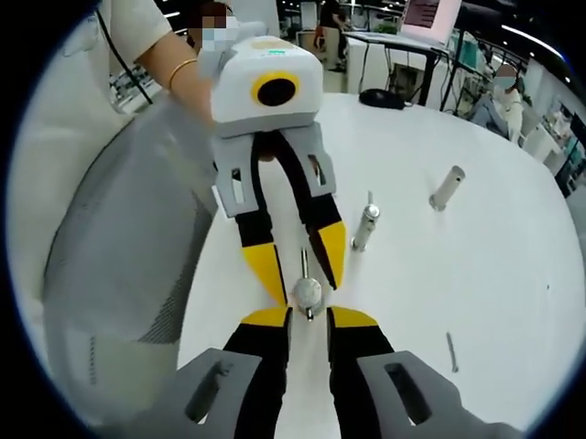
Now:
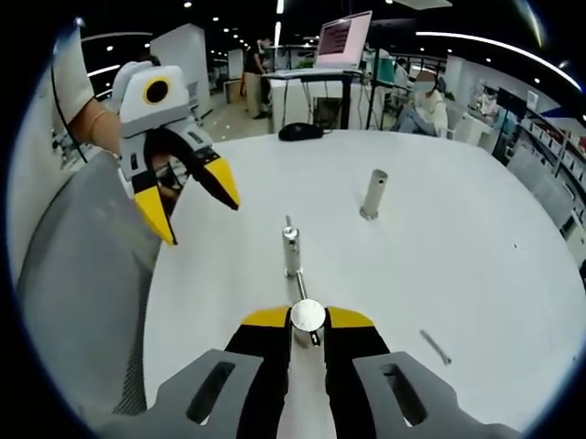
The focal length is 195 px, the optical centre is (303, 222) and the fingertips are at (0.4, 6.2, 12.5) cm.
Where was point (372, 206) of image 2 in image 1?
[442, 198]
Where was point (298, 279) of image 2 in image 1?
[362, 252]
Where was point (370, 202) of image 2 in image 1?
[441, 194]
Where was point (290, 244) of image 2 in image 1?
[369, 222]
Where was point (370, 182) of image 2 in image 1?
[447, 176]
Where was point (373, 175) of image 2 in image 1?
[451, 170]
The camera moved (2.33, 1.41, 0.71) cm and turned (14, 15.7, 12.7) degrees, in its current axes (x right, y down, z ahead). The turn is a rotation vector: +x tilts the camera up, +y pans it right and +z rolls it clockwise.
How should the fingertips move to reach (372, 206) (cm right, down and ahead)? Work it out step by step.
Same point in image 1: (442, 198)
Lens distortion: too large to triangulate
Depth by eye ≈ 23.5 cm
Right of the camera ≈ 8.8 cm
Down from the camera ≈ -2.0 cm
Offset = (right, down, depth) - fingertips = (8.8, -2.0, 23.5) - (0.4, 6.2, 12.5) = (8.4, -8.2, 11.0) cm
Between the fingers? no
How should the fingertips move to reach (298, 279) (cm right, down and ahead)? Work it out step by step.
Same point in image 1: (362, 252)
Lens distortion: too large to triangulate
Depth by eye ≈ 17.9 cm
Right of the camera ≈ -0.4 cm
Down from the camera ≈ 5.4 cm
Offset = (right, down, depth) - fingertips = (-0.4, 5.4, 17.9) - (0.4, 6.2, 12.5) = (-0.8, -0.8, 5.4) cm
Between the fingers? no
